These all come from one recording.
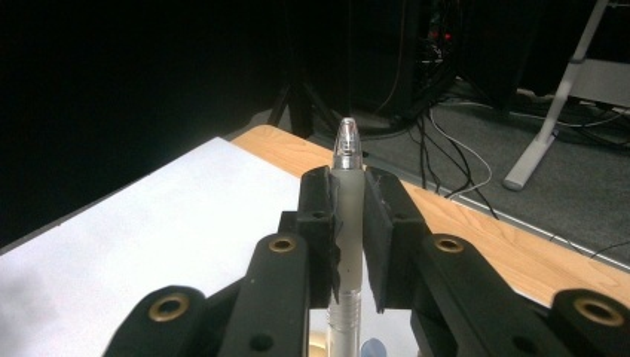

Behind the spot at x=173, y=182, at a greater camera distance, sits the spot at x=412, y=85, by one hundred four centimetres.
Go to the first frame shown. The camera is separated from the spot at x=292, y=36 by one hundred twenty-eight centimetres.
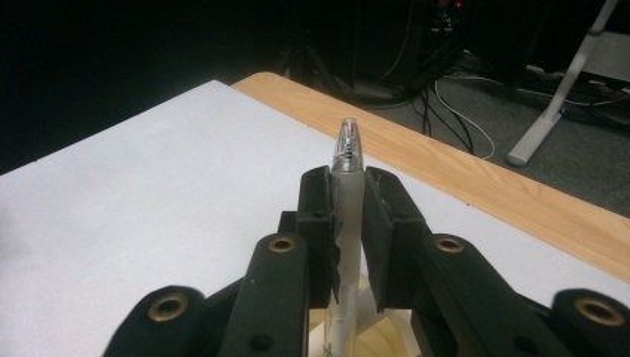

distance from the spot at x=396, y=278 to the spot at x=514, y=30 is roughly one hundred seventy centimetres
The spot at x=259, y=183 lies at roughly thirty-three centimetres from the camera.
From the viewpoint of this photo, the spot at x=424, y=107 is one hundred fifty-eight centimetres away.
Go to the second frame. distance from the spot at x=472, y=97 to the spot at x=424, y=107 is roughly twenty-seven centimetres
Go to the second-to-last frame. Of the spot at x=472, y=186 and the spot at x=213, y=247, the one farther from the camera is the spot at x=472, y=186.
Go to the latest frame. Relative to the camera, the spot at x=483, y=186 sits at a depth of thirty-four centimetres.
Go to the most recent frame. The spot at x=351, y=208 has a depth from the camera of nine centimetres.
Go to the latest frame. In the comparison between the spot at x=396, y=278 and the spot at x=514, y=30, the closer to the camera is the spot at x=396, y=278.
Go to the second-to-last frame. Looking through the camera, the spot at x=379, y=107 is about one hundred sixty-one centimetres away.
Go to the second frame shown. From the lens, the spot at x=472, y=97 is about one hundred sixty-two centimetres away.
